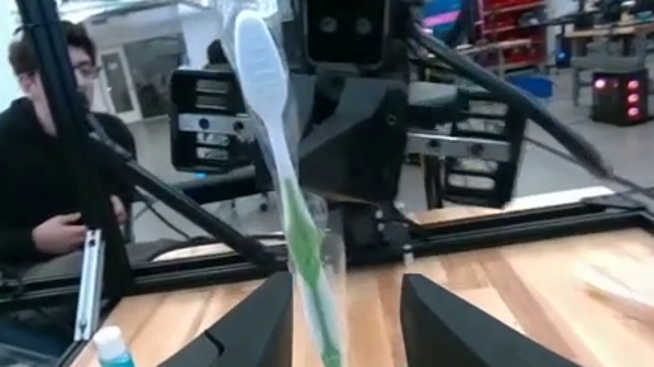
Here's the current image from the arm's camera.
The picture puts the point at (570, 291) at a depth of 54.0cm.
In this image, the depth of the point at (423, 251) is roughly 67.2cm.
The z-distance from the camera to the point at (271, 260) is 68.0cm.
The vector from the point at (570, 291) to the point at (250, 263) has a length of 40.5cm.
